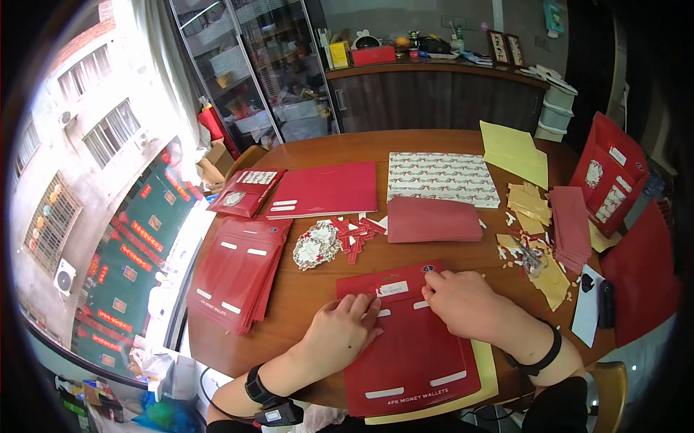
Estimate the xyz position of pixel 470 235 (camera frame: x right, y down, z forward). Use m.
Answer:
(0.232, 0.018, 0.379)

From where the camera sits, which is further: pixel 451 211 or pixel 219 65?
pixel 219 65

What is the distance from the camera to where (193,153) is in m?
1.214

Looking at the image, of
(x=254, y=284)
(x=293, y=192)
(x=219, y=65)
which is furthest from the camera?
(x=219, y=65)

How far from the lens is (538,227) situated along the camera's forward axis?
35.4 cm

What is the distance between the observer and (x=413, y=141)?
604mm

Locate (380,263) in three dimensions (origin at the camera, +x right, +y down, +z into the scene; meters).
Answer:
(0.056, 0.068, 0.398)

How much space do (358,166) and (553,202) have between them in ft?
1.692

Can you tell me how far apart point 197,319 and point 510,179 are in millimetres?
811

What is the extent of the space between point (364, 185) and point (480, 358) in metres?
0.436

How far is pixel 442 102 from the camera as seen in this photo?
3.407 feet

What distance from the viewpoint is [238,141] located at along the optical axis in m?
1.690

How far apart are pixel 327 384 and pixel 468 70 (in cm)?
138.4

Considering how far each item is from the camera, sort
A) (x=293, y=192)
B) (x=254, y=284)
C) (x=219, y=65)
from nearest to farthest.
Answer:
(x=254, y=284) < (x=293, y=192) < (x=219, y=65)

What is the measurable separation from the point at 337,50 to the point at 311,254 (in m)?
1.127

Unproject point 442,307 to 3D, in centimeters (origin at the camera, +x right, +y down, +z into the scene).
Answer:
(11.6, 10.1, 24.5)

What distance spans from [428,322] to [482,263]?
0.494 ft

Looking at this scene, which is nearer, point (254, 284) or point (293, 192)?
point (254, 284)

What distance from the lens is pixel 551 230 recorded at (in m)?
0.342

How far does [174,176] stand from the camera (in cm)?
601.3

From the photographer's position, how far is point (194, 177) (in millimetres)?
1316

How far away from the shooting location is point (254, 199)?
1.826ft

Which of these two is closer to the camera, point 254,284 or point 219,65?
point 254,284
